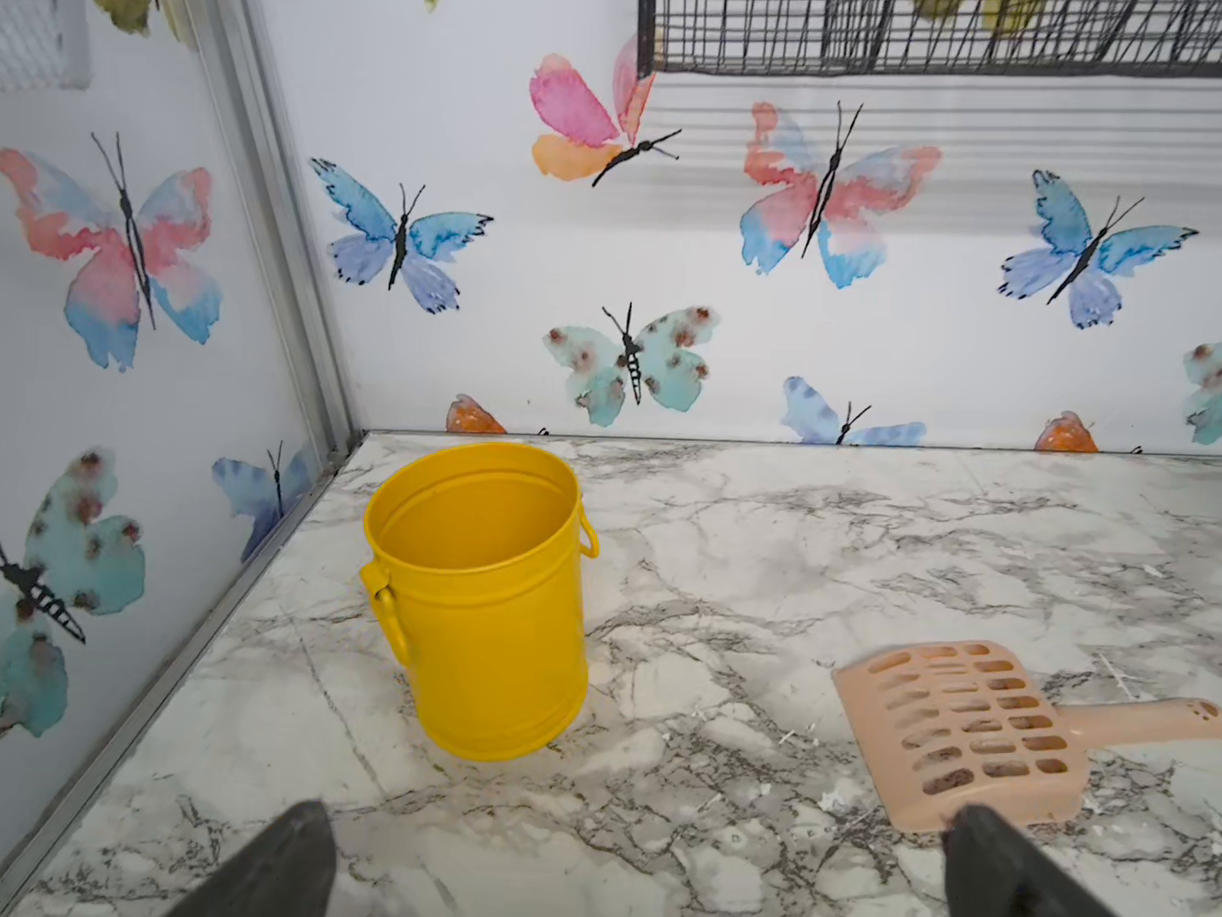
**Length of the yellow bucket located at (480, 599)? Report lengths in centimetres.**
14.6 cm

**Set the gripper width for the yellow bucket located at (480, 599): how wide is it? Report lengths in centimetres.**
8.7 cm

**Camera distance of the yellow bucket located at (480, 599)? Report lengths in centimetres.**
25.4 cm

